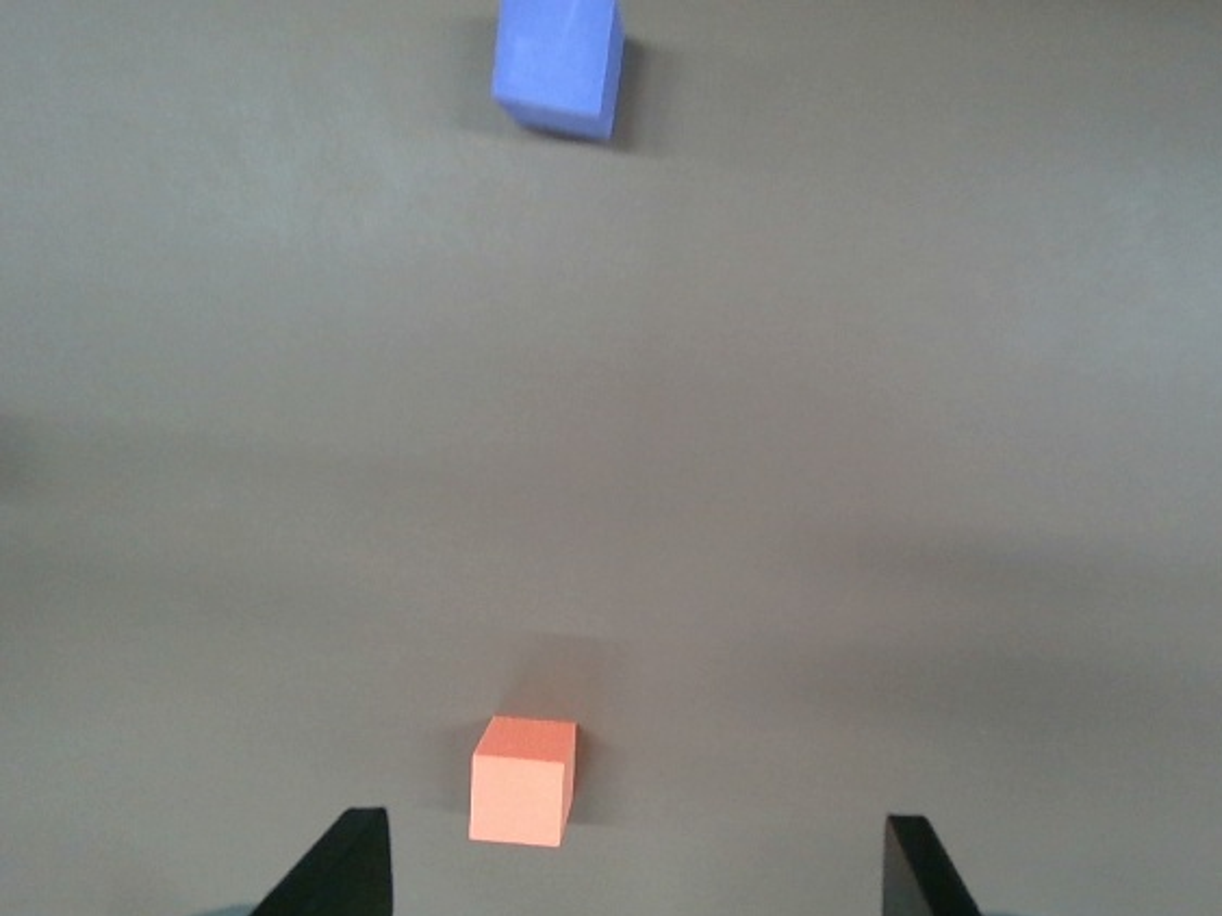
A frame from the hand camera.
Is the width of the orange block seen at column 524, row 778 over 0.09 metres? True or false?

False.

On the screen, to get to the purple block seen at column 558, row 64, which vertical direction does the orange block seen at column 524, row 778 need to take?

Up.

